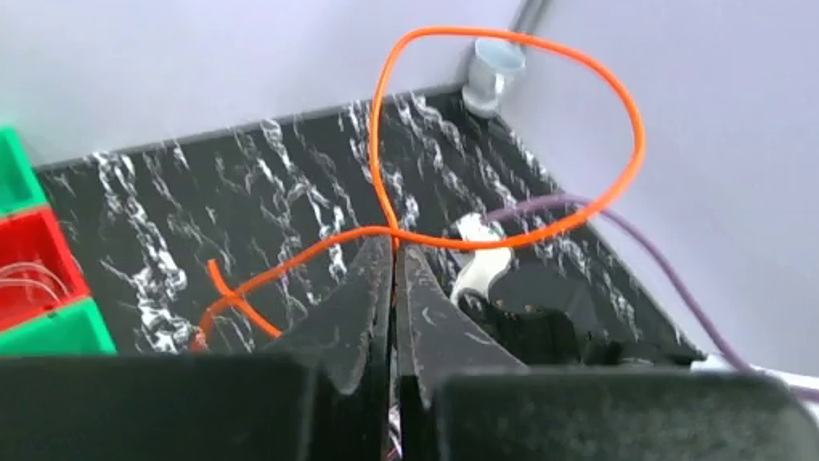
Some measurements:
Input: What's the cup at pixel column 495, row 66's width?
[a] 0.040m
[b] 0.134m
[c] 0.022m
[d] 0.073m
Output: [d] 0.073m
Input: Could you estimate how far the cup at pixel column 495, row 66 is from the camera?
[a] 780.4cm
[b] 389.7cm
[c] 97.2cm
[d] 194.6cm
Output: [c] 97.2cm
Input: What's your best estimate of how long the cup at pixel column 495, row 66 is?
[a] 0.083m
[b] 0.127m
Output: [b] 0.127m
